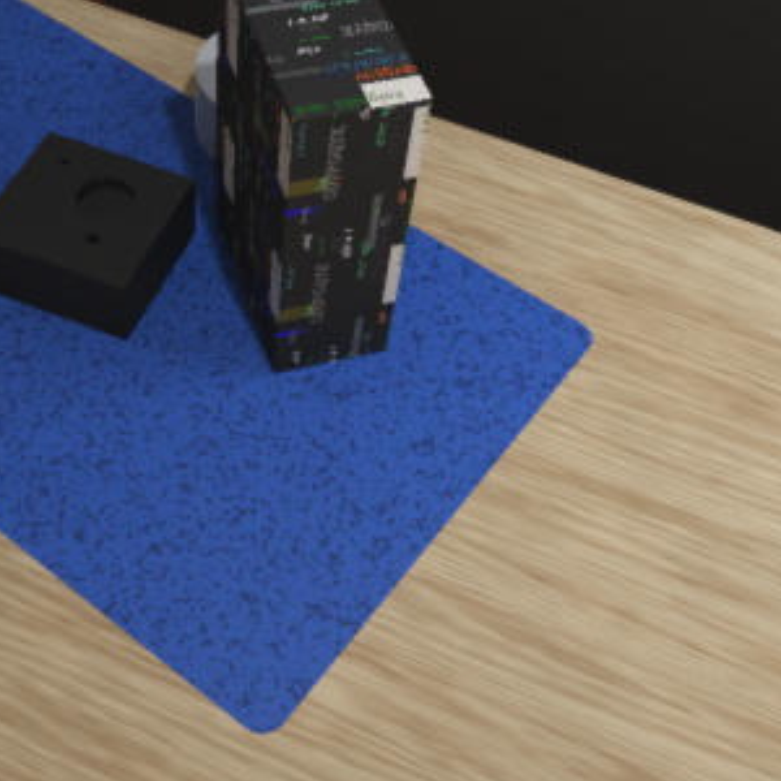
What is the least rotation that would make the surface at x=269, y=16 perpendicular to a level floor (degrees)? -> Approx. 90°.
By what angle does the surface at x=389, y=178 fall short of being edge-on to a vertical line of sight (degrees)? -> Approx. 0°.
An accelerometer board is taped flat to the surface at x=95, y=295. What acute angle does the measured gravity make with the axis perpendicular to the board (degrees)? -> Approx. 90°.
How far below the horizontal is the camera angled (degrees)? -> Approx. 53°.
